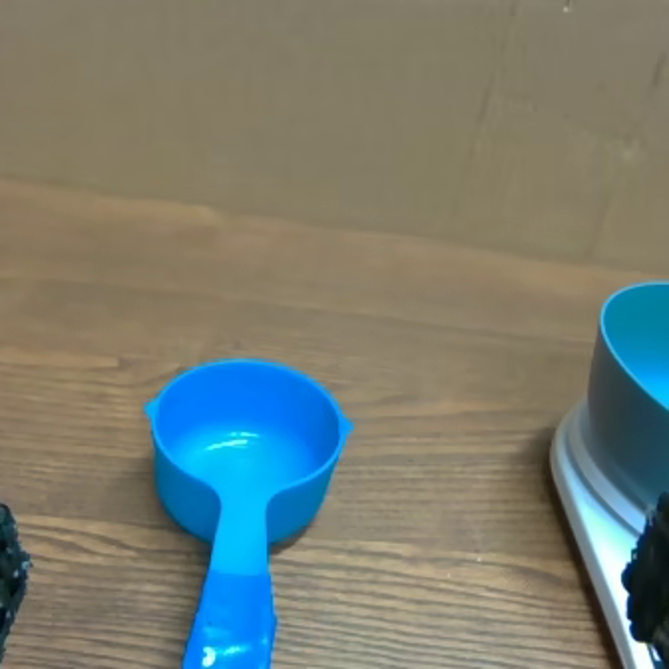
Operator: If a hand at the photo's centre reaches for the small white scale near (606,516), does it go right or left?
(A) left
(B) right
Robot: (B)
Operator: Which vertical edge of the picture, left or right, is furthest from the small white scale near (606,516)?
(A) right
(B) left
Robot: (B)
